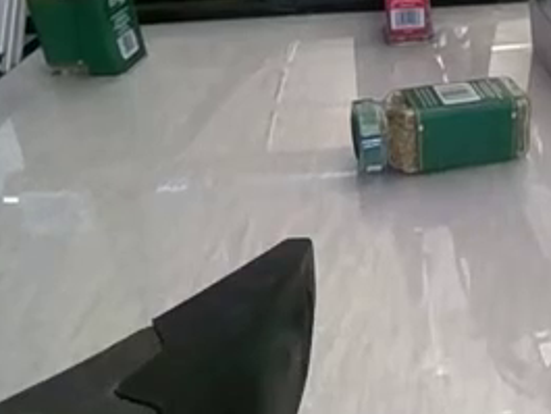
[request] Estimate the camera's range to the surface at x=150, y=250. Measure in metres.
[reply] 0.370 metres
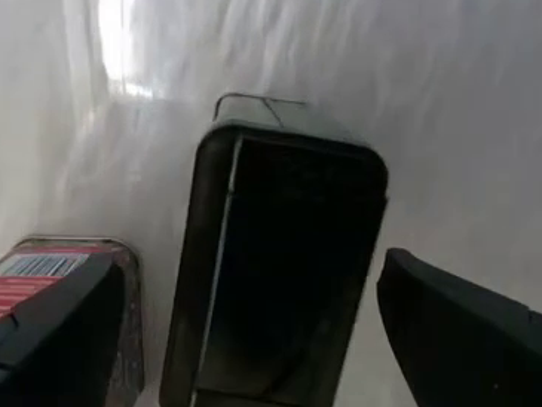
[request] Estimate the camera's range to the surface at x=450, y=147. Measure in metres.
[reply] 0.164 metres
